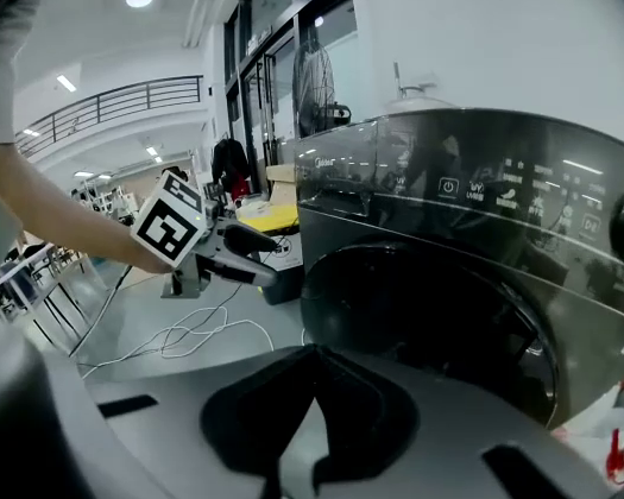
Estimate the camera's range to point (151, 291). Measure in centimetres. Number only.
132.5
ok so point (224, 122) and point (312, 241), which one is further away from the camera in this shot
point (224, 122)
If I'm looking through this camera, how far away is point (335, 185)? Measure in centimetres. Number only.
26.9
